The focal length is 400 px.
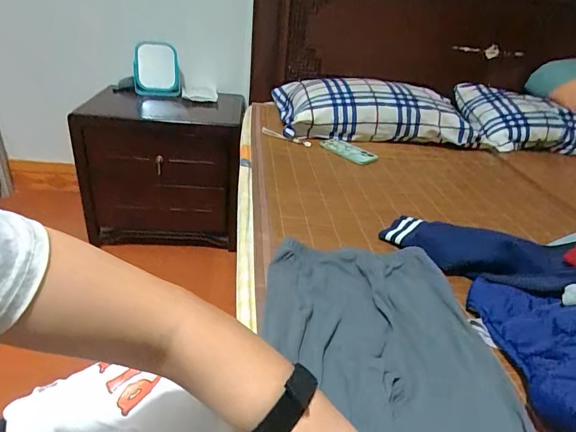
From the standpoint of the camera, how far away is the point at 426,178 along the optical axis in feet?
3.434

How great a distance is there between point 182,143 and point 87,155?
0.942ft

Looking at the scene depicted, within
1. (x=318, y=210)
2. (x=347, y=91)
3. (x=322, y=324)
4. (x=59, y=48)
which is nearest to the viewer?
(x=322, y=324)

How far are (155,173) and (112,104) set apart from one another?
1.335 feet

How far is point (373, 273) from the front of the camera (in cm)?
58.6

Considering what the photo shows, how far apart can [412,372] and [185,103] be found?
121.6 centimetres

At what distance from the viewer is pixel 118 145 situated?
3.875 ft

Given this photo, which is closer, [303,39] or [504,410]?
[504,410]

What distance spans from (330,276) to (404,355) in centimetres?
16.1

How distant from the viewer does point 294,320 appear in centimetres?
51.4

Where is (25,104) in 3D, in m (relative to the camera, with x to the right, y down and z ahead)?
(-1.036, -0.442, 1.564)

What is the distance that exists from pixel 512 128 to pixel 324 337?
113.6cm

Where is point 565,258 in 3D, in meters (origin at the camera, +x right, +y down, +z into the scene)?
(0.446, 0.069, 0.637)

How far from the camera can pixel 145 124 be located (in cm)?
120.2

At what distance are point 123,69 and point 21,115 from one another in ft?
1.724

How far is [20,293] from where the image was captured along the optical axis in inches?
8.70

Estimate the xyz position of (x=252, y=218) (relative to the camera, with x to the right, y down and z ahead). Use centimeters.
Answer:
(-7.0, 0.4, 76.7)

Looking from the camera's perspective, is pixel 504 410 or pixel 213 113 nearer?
pixel 504 410

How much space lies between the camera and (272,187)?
0.888m

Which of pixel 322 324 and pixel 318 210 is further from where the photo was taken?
pixel 318 210

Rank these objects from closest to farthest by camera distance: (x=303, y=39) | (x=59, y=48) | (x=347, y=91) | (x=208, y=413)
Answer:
1. (x=208, y=413)
2. (x=347, y=91)
3. (x=303, y=39)
4. (x=59, y=48)

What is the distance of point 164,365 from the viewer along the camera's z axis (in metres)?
0.278

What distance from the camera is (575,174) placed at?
1198 mm
